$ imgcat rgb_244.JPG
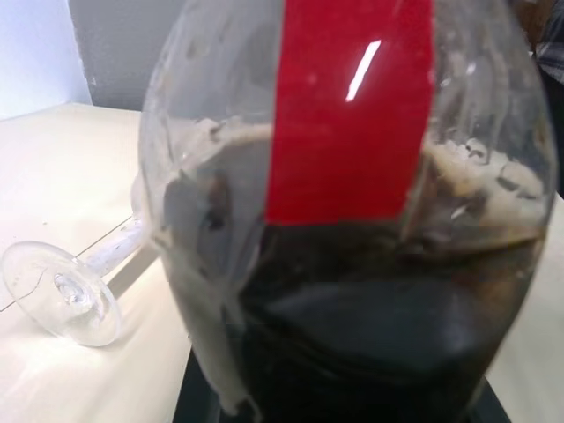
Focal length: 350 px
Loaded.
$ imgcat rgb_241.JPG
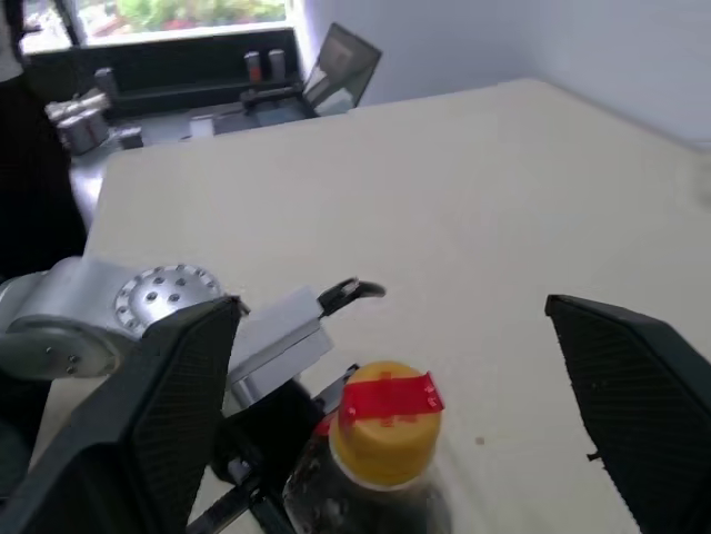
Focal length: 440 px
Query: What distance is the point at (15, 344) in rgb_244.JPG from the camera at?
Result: 198 mm
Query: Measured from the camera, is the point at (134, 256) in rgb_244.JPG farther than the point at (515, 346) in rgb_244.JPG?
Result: Yes
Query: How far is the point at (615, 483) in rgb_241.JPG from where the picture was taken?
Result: 79 mm
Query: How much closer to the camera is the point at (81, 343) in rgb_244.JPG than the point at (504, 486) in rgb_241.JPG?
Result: 64 mm
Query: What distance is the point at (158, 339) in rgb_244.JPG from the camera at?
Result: 204 mm
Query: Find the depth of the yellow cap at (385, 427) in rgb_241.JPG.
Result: 113 mm
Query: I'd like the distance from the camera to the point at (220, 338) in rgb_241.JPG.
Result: 91 mm
